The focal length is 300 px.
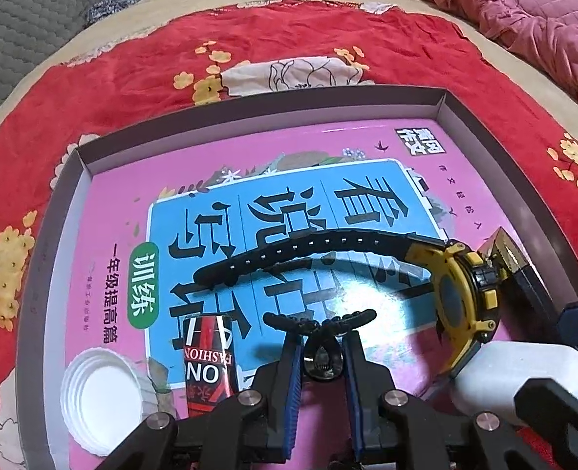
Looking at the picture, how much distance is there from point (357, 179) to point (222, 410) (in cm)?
15.3

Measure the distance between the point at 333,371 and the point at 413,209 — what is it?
10.9 cm

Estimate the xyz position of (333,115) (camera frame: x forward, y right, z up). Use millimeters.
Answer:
(214, 32, 92)

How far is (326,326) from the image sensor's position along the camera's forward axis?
0.370 feet

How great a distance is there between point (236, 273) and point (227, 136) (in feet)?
0.381

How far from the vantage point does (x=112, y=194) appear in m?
0.187

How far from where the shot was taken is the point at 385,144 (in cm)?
20.4

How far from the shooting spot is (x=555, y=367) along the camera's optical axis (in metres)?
0.071

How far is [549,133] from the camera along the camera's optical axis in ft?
0.792

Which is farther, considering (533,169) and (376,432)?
(533,169)

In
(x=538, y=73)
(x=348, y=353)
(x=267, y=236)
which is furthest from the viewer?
(x=538, y=73)

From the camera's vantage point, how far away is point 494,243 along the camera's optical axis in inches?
5.26

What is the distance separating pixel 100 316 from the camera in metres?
0.138

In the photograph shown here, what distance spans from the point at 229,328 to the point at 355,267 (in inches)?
2.71

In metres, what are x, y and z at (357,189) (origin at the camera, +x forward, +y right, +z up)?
(0.179, 0.042, 0.028)

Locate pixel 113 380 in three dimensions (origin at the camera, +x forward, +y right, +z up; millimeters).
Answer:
(114, -87, -66)

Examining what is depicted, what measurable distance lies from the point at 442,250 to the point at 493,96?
302mm

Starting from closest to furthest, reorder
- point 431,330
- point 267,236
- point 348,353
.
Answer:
1. point 348,353
2. point 431,330
3. point 267,236

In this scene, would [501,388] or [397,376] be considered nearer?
[501,388]

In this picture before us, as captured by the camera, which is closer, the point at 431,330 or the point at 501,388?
the point at 501,388

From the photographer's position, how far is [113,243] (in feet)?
0.540

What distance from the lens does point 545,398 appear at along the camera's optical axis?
0.054m

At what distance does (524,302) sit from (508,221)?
0.069 m
